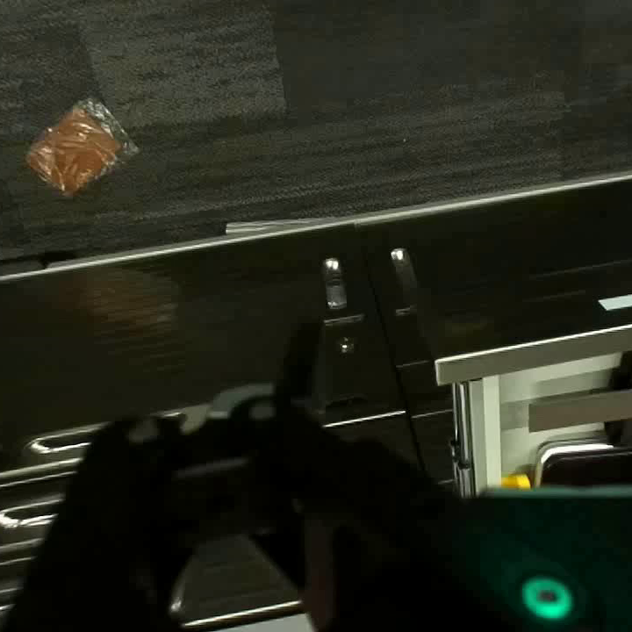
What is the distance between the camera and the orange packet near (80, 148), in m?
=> Approximately 1.200 meters.
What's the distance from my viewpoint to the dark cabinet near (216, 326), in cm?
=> Approximately 85.8 centimeters.
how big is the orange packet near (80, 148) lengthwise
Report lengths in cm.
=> Approximately 18.6 centimeters.
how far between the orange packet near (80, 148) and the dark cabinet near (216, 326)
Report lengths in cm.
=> Approximately 58.4 centimeters.
